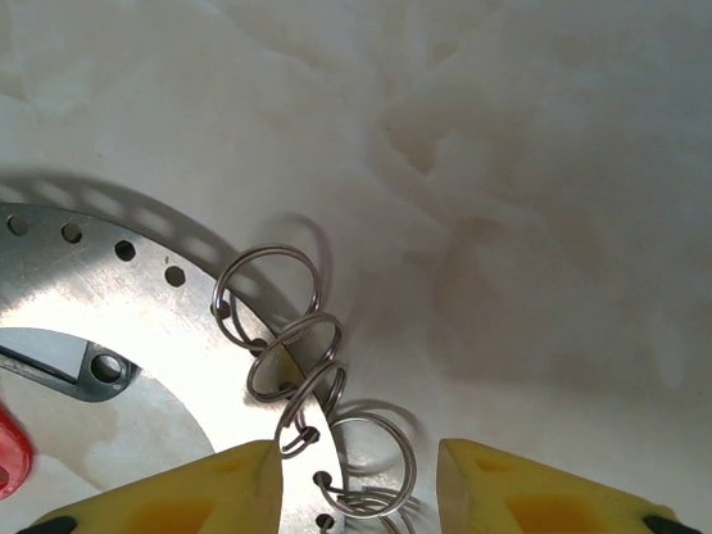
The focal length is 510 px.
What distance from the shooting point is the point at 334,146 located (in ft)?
0.34

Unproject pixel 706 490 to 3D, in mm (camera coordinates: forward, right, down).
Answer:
(111, 78, 50)

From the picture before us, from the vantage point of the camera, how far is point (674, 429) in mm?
108

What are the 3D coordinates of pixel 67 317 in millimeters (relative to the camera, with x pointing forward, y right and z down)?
(114, -66, 11)

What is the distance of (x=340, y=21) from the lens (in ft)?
0.32

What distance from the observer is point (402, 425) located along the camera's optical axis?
0.374 feet

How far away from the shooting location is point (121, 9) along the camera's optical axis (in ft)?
0.33

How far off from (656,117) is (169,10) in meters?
0.10

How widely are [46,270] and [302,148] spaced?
6.5cm

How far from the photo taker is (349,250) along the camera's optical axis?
0.11 metres

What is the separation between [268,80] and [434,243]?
47 millimetres

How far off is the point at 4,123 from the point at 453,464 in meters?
0.11

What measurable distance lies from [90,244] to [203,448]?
0.177 ft

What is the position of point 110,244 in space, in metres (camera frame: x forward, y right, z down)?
(0.111, -0.054, -0.005)

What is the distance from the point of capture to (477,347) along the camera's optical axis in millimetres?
109

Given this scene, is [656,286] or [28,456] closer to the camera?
[656,286]

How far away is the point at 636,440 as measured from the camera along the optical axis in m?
0.11

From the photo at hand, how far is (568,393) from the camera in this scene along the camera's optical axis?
0.11 metres

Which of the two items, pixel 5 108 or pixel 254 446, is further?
pixel 5 108

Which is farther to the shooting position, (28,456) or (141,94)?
(28,456)

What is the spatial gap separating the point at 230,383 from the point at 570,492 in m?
0.07
